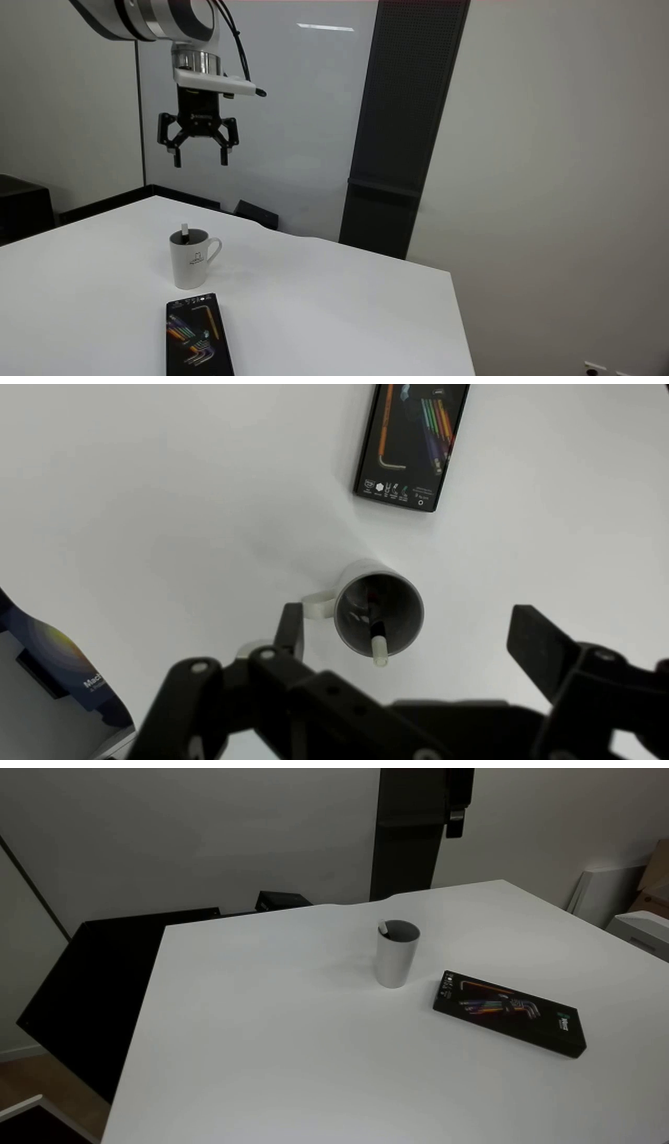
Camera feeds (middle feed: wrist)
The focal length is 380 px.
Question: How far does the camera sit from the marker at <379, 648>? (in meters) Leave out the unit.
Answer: 0.357

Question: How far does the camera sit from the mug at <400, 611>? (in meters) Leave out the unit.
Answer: 0.396

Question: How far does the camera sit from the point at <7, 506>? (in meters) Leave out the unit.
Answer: 0.460

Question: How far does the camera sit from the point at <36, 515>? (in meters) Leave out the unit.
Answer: 0.463

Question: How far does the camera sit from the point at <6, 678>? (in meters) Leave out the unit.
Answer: 0.739

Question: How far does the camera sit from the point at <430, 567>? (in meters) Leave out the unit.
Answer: 0.481

